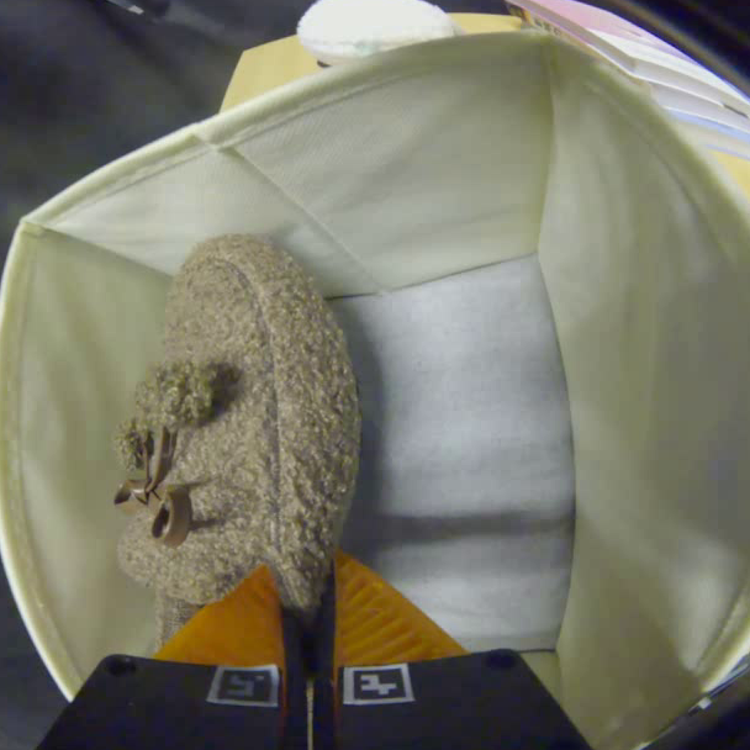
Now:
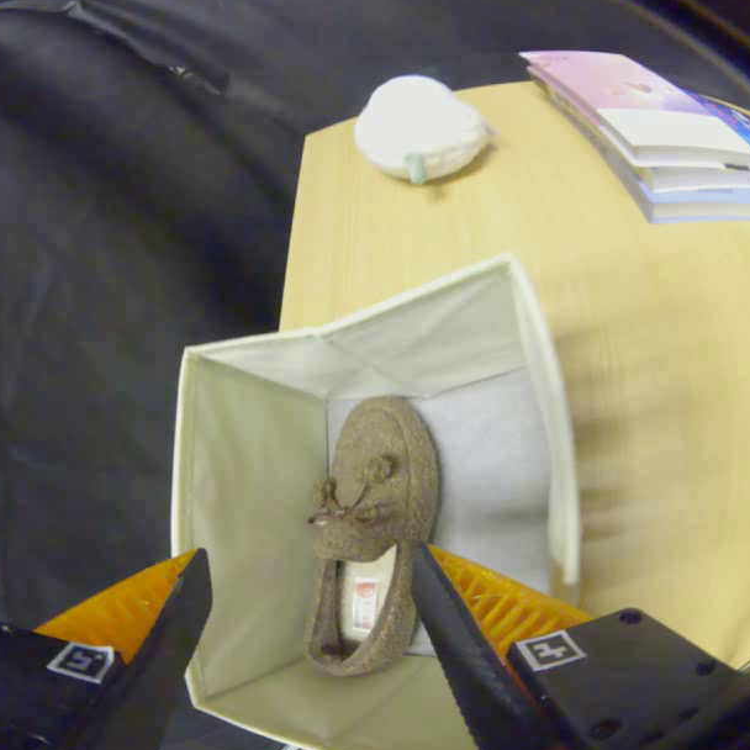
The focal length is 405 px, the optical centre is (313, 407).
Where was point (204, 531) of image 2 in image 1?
[42, 497]
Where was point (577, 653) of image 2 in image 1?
on the gripper
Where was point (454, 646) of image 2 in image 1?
on the gripper
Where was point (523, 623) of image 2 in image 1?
on the gripper
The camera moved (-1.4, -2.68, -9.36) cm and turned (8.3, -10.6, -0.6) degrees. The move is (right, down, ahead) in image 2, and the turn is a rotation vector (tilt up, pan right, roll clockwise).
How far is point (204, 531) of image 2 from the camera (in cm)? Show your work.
In image 1: (42, 497)
Lens distortion: too large to triangulate
Depth ≈ 23.1 cm
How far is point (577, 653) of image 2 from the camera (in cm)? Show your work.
In image 1: it moves with the camera, so can't triangulate
Depth ≈ 5.8 cm
